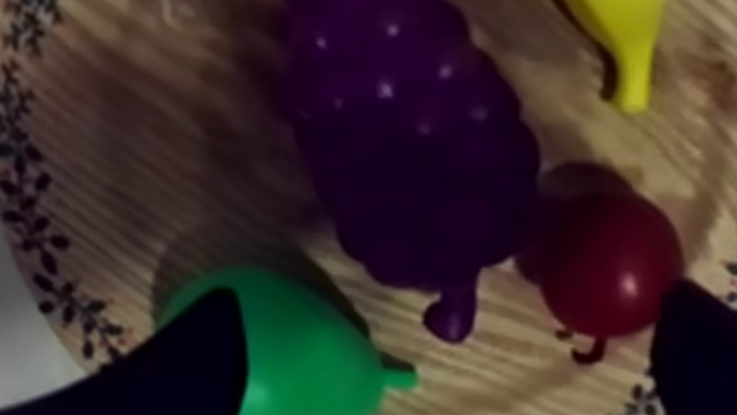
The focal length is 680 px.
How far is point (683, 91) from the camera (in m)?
0.235
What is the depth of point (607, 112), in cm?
23.6
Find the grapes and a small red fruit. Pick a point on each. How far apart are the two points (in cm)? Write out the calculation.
Grapes: at (401, 133), depth ≈ 18.1 cm
Small red fruit: at (605, 255), depth ≈ 20.5 cm
Gap in the image plane ≈ 7.3 cm
Depth gap = 20.5 - 18.1 = 2.4 cm
Total distance = √(gap in the image plane² + depth gap²) = √(7.3² + 2.4²) = 7.7 cm
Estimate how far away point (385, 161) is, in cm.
18.2
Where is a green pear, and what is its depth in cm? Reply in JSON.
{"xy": [297, 360], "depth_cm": 19.1}
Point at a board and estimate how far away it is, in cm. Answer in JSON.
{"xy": [183, 81], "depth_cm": 21.9}
